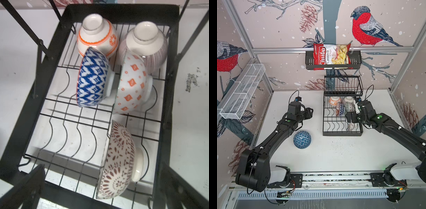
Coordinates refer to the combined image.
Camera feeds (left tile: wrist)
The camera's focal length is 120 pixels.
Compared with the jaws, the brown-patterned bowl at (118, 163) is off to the right.
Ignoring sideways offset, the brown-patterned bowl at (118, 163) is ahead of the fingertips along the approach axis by 39 mm.
